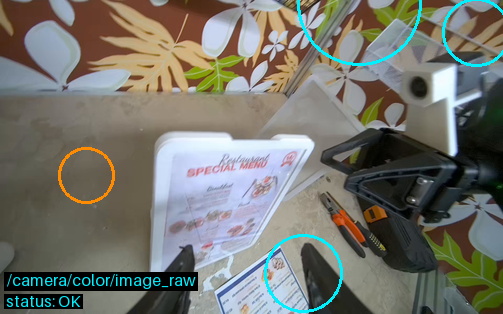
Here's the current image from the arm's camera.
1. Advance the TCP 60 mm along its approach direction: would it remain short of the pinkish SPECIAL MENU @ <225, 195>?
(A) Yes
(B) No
(A) Yes
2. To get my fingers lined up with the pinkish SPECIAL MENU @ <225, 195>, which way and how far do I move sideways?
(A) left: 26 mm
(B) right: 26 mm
(A) left: 26 mm
